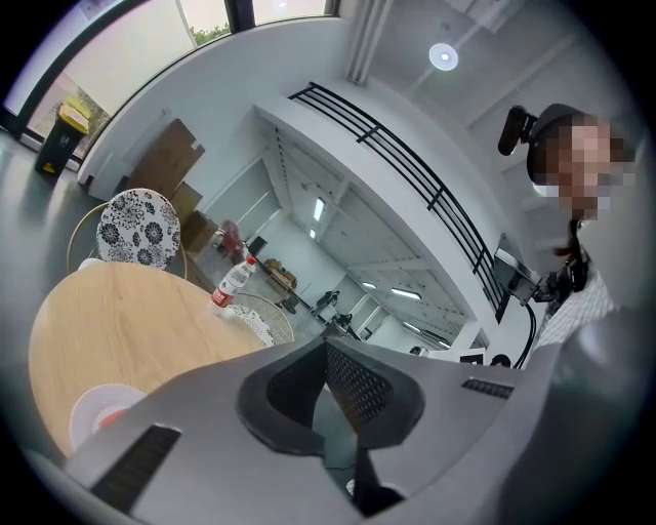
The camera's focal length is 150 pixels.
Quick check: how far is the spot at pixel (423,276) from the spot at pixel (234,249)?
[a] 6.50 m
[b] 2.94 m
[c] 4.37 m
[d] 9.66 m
c
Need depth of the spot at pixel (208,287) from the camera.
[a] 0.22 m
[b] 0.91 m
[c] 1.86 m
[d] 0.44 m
c
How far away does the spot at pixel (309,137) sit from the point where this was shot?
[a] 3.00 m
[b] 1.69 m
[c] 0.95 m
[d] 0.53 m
b
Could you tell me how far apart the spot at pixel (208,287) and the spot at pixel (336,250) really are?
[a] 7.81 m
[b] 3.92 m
b
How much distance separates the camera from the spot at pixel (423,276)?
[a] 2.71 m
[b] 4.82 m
a
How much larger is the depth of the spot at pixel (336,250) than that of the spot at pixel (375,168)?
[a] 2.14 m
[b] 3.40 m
b
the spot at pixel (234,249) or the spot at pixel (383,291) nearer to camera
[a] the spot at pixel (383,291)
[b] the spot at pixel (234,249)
b
